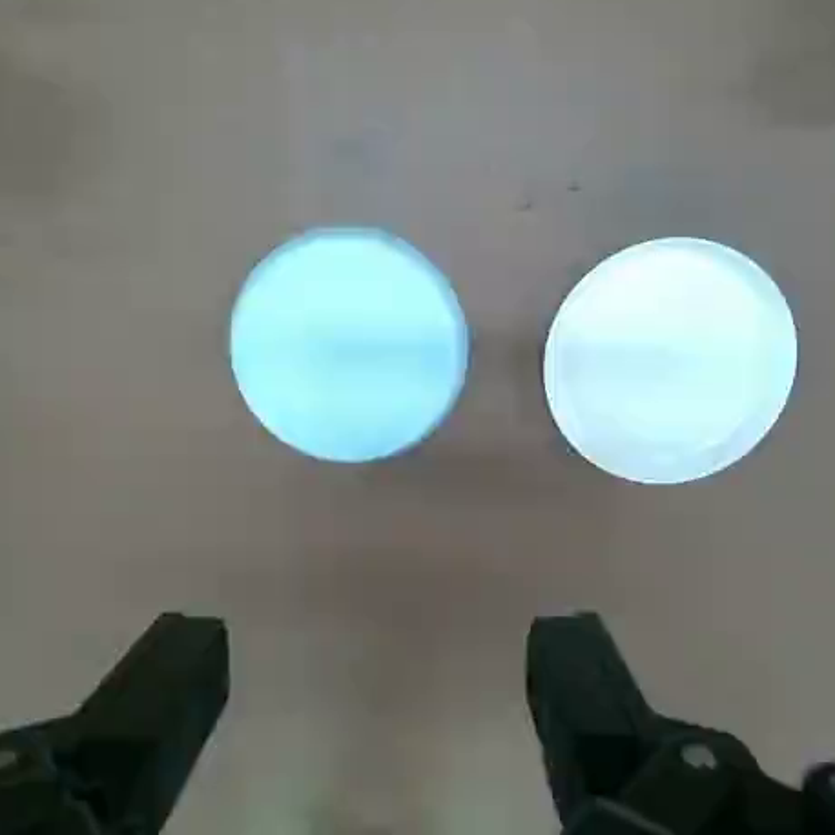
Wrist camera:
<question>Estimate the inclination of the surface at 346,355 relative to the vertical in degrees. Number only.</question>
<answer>90</answer>
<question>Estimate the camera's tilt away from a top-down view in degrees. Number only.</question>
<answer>16</answer>
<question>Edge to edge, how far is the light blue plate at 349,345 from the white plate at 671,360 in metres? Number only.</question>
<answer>0.058</answer>
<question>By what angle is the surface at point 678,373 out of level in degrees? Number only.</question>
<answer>0</answer>
